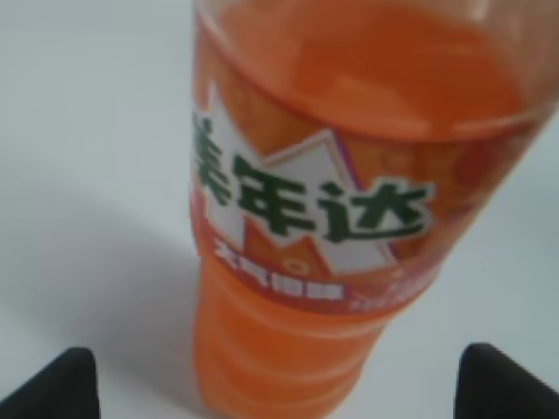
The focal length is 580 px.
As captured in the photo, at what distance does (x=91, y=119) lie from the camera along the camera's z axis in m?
0.28

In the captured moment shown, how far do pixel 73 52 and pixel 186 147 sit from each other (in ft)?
0.28

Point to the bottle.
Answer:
(335, 214)

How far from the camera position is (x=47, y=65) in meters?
0.29

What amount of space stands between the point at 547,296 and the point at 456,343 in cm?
4.8

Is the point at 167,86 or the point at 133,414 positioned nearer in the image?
the point at 133,414

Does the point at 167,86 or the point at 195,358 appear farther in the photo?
the point at 167,86

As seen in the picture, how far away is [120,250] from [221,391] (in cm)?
7.9

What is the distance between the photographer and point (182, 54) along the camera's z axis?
305 millimetres

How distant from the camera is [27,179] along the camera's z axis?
25.6 centimetres

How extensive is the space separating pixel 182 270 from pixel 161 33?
14.3 cm

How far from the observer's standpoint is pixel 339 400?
0.21 m

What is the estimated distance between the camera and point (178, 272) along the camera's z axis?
0.24 metres

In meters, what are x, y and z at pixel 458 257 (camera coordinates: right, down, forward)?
(0.077, 0.021, 0.253)

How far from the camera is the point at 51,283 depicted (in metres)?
0.23

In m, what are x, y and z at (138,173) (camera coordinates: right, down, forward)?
(-0.064, -0.016, 0.262)

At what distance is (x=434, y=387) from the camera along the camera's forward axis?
0.22m
